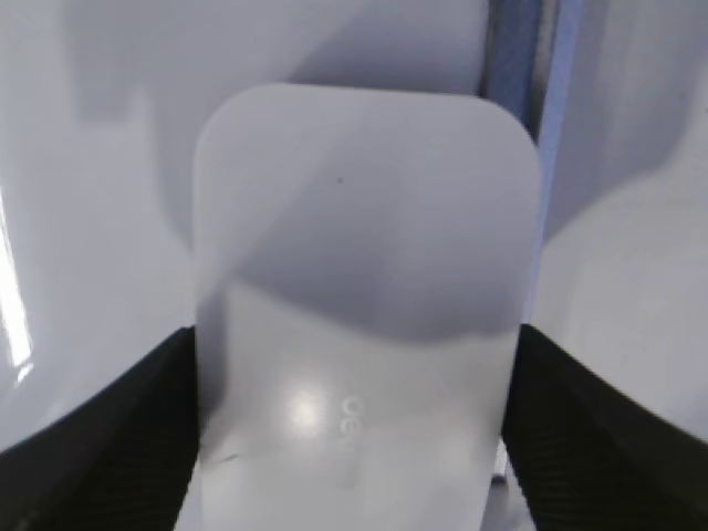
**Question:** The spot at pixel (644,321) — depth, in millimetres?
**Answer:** Approximately 153 mm.

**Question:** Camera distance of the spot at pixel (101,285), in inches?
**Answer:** Approximately 6 in.

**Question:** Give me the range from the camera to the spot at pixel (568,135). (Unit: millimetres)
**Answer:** Approximately 133 mm.

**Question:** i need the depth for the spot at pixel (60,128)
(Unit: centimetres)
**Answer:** Approximately 13 cm.

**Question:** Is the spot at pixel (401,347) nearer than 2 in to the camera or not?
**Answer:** No.

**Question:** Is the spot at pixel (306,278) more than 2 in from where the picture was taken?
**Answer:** Yes.

